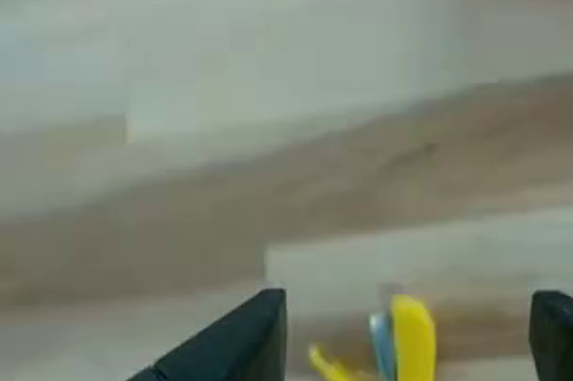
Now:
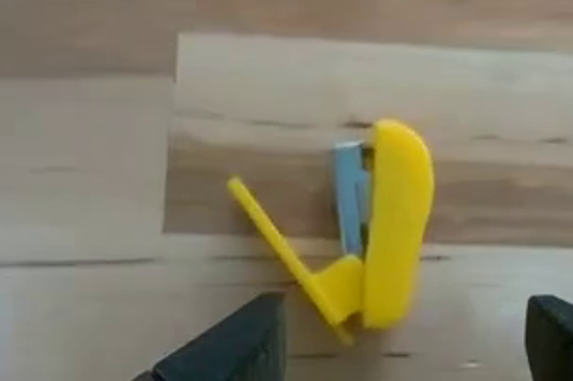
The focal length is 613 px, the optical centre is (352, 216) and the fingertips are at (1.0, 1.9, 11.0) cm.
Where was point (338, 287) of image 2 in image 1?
out of view
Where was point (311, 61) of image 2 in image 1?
[355, 250]
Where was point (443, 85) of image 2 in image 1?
[446, 251]
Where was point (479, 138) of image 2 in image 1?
[475, 285]
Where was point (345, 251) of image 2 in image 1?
out of view
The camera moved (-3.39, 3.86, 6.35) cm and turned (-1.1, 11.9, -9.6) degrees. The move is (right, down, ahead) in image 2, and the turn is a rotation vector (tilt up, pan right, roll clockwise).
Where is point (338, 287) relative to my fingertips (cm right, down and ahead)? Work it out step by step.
Same point in image 1: out of view, so can't triangulate
Estimated depth ≈ 12.3 cm
Right of the camera = (x − centre x) × depth / focal length = (338 − 352) × 12.3 / 613 = -0.3 cm
Down from the camera = (y − centre y) × depth / focal length = (287 − 216) × 12.3 / 613 = 1.4 cm
From the fingertips = (right, down, depth) − fingertips = (-0.3, 1.4, 12.3) − (1.0, 1.9, 11.0) = (-1.3, -0.5, 1.3) cm
Would the fingertips close on that exact spot? maybe
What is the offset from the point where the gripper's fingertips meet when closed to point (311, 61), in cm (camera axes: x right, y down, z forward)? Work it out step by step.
Same point in image 1: (355, 250)
Lens distortion: small
Without the rotation = (355, 250) rotated by (1.1, -11.9, 9.6) degrees = (222, 228)
Parallax in y = 228 − 61 = 167 px
Pixels from centre = 228 − 216 = 12 px
Depth = (focal length × move down − pixels from centre × move ahead) / parallax = (613 × 3.86 − 12 × 6.35) / 167 = (2366.18 − 76.2) / 167 = 2289.98 / 167 = 13.7 cm
Right of the camera = (x − centre x) × depth / focal length = (311 − 352) × 13.7 / 613 = -0.9 cm
Down from the camera = (y − centre y) × depth / focal length = (61 − 216) × 13.7 / 613 = -3.5 cm
From the fingertips = (right, down, depth) − fingertips = (-0.9, -3.5, 13.7) − (1.0, 1.9, 11.0) = (-1.9, -5.4, 2.7) cm
Would the fingertips close on that exact spot? no
